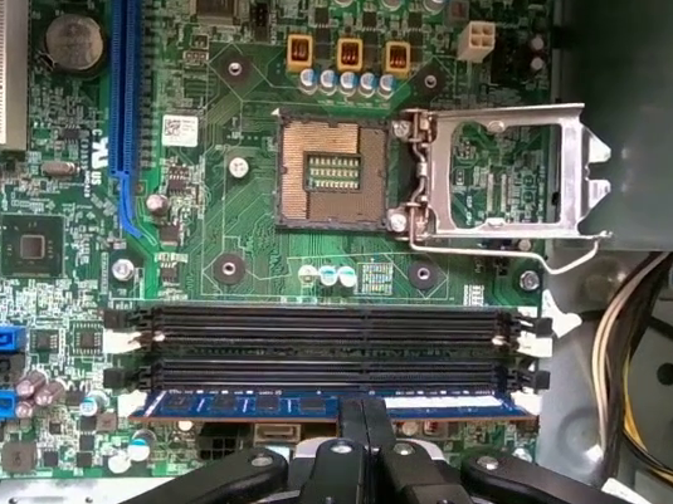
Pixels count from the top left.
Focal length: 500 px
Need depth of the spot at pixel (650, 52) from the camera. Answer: It's 15.8 centimeters away.
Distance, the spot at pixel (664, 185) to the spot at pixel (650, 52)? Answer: They're about 4.4 centimeters apart.
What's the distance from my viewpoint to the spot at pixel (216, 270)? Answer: About 18.6 centimeters from the camera.
